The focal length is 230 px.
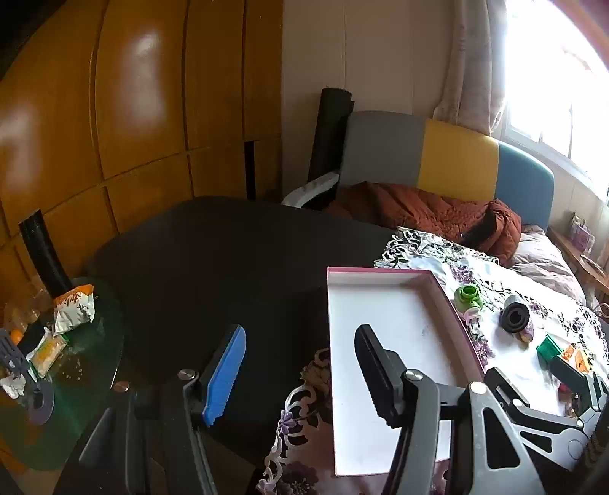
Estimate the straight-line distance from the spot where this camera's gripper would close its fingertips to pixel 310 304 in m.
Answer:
0.224

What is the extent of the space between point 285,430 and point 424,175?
3.481 ft

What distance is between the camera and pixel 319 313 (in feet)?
1.104

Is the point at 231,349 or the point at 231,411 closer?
the point at 231,349

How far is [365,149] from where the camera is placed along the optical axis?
0.982 metres

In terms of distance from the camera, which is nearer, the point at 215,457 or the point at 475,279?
the point at 215,457

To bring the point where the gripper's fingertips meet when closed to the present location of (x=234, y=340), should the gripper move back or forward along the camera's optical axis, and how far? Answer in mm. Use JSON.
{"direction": "back", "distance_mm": 31}

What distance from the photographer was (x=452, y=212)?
0.732 m

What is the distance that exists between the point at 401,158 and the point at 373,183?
20.4 cm

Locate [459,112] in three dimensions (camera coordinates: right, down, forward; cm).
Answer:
(79.7, -76.8, 77.3)

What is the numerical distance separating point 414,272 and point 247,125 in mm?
1147

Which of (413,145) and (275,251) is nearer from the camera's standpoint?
(275,251)

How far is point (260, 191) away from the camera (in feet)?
4.470

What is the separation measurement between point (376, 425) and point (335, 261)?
0.309m

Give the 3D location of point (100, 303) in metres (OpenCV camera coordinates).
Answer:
(-0.400, 0.074, 0.342)

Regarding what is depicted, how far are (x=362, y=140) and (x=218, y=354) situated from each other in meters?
1.146

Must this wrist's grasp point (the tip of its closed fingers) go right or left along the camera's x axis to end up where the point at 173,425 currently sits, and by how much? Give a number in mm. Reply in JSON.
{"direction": "left", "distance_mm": 36}

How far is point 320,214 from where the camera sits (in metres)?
0.629

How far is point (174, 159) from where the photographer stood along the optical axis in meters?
0.773

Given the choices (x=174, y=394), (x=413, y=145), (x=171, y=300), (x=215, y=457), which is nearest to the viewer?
(x=174, y=394)

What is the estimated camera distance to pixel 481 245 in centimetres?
60.7

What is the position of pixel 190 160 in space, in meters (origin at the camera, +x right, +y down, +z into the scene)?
(-0.461, -0.452, 0.848)

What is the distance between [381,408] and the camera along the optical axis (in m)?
0.071

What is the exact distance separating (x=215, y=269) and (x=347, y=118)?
42.57 inches

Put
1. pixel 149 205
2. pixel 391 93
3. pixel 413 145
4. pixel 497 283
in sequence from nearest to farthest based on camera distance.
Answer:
pixel 497 283, pixel 149 205, pixel 413 145, pixel 391 93

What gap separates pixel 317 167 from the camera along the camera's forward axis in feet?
3.916

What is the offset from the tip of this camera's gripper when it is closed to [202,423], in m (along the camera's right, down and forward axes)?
(-0.031, 0.016, -0.072)
